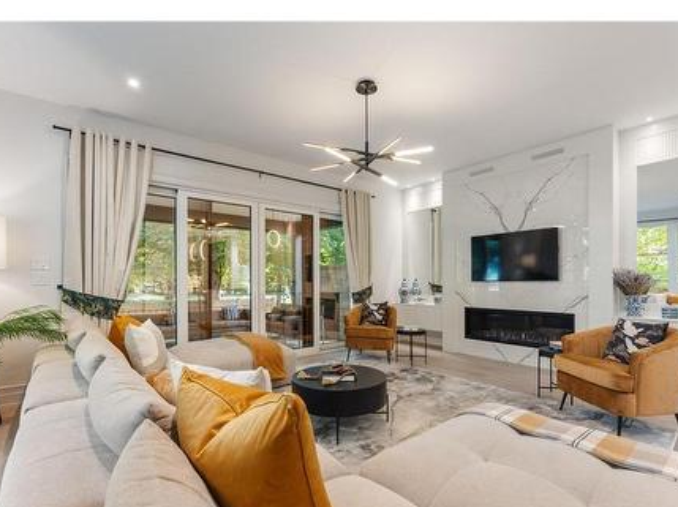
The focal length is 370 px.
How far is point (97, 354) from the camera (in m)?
1.78
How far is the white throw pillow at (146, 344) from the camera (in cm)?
218.2
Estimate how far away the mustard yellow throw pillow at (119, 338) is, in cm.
263.7
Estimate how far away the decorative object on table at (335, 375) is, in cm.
281.6
